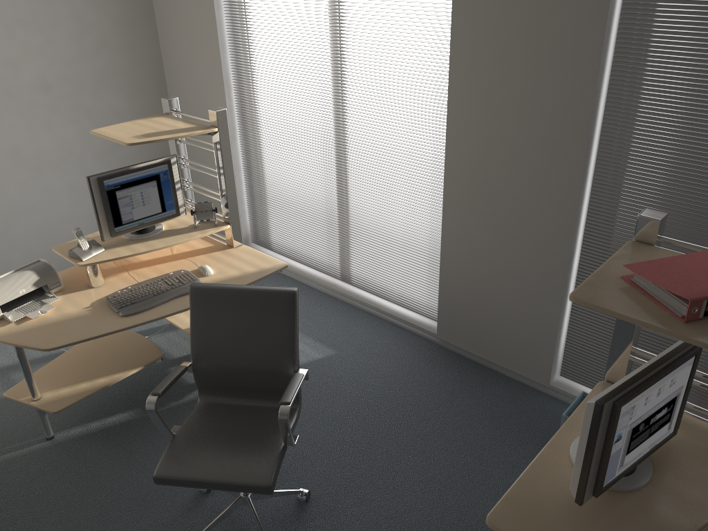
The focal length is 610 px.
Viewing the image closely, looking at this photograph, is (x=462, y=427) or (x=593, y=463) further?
(x=462, y=427)

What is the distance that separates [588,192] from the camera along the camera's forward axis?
10.2 feet

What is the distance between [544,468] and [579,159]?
1613 millimetres

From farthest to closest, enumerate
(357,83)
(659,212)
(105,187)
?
1. (357,83)
2. (105,187)
3. (659,212)

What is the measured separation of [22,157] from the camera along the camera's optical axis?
4.45 m

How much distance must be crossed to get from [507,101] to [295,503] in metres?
2.24

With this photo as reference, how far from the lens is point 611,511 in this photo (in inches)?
70.3

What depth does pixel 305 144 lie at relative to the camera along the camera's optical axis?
4329mm

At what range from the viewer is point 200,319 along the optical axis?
107 inches

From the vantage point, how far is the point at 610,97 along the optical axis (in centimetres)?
282

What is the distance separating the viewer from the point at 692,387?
3.07 metres

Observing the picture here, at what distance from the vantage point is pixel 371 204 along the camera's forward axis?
411 centimetres

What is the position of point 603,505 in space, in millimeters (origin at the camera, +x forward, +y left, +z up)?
(1804, -735, -707)

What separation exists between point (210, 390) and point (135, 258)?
1206 millimetres

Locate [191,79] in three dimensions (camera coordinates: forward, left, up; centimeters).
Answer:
(486, 129, 147)

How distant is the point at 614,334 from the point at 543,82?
1337 millimetres

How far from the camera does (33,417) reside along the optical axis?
3.52m

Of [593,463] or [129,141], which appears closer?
[593,463]

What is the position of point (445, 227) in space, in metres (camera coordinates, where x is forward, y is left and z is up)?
(3.67, -0.55, 0.23)

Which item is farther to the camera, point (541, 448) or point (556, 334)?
point (556, 334)

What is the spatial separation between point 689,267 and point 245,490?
1751 millimetres

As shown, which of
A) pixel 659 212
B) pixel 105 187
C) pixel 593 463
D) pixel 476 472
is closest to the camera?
pixel 593 463

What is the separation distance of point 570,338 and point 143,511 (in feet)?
7.90
